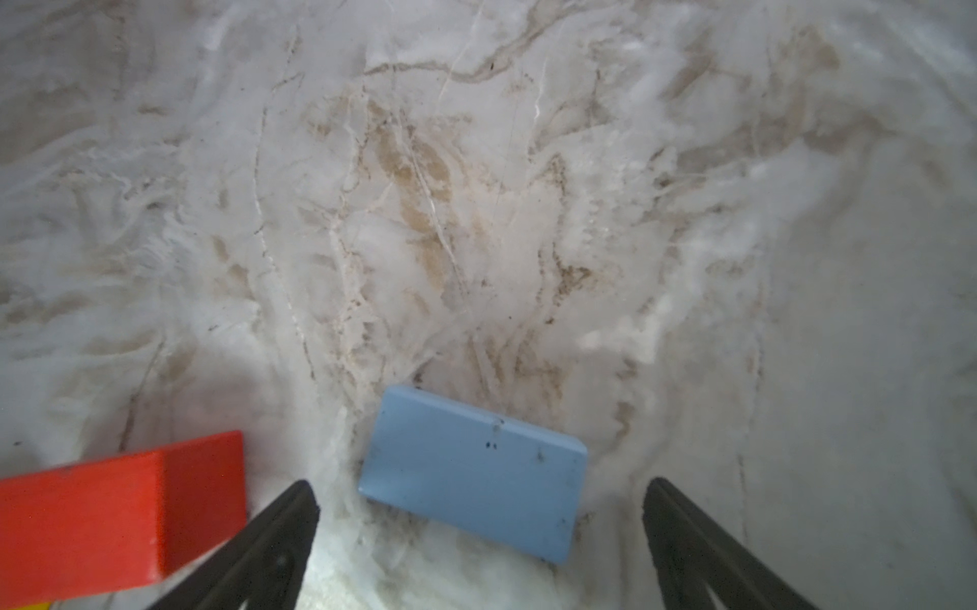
Operator: If this photo were printed on clear film and viewed from the back, would the light blue block at column 480, row 471 be on the left or right of the red block at column 103, row 526?
Options: left | right
Robot: left
Operator: Which object has less sideways clearance from the picture's left border, the red block at column 103, row 526 or the light blue block at column 480, row 471?
Options: the red block | the light blue block
Robot: the red block
